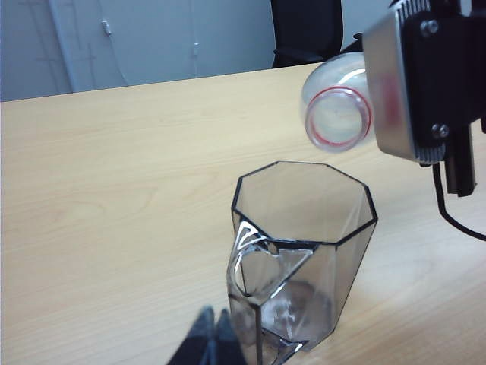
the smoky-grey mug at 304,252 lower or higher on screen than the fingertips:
higher
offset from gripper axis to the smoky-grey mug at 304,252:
34 mm right and 26 mm down
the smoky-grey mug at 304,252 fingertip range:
74 mm
